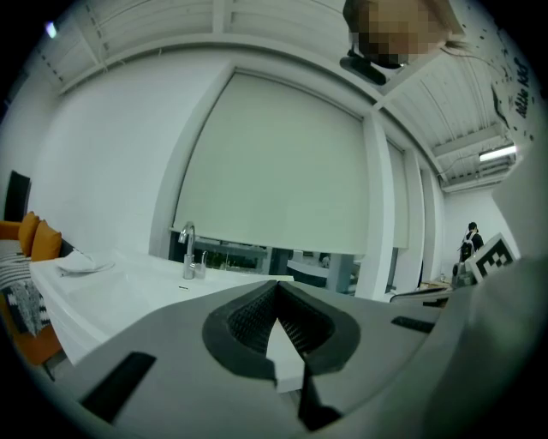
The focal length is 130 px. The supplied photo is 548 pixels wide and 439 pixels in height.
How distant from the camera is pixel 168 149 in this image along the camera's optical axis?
53.9cm

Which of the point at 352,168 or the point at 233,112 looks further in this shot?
the point at 352,168

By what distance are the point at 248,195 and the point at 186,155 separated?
0.497 m

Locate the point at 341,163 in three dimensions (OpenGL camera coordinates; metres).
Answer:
(0.583, 0.491, -1.031)

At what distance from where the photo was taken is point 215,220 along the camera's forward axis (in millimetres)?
754

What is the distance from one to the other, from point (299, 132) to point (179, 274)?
1.243m

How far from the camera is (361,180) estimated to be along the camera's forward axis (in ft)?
3.566

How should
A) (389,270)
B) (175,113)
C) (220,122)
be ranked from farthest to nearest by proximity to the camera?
(389,270) > (220,122) > (175,113)

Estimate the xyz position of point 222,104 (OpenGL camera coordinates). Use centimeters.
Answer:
(-43.0, 92.2, -79.9)

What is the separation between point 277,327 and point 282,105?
1.468m

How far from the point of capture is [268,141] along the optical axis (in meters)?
0.872

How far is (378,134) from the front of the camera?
1.051 m

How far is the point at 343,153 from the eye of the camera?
1.052 m

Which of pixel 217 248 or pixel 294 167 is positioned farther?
pixel 217 248

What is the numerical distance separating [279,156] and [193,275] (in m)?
0.898

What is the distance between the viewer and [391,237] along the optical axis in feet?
3.119

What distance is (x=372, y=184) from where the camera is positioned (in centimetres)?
107.2

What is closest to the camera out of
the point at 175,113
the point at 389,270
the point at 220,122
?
the point at 175,113

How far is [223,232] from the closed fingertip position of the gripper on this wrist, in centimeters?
73.0

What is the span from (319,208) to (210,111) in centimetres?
114.0

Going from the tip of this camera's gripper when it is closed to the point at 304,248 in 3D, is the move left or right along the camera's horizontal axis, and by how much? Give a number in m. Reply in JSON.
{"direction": "right", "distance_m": 0.194}

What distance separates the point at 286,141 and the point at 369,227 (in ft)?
3.464

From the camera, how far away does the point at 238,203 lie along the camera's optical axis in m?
0.794

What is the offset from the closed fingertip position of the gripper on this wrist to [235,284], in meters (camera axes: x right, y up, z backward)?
(-0.195, -0.250, -0.436)

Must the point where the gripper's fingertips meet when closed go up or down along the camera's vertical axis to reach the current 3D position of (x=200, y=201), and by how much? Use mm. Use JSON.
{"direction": "up", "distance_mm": 162}

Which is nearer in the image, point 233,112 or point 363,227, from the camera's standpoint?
point 233,112

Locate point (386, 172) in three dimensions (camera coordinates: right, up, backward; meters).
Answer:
(1.089, 0.449, -1.004)
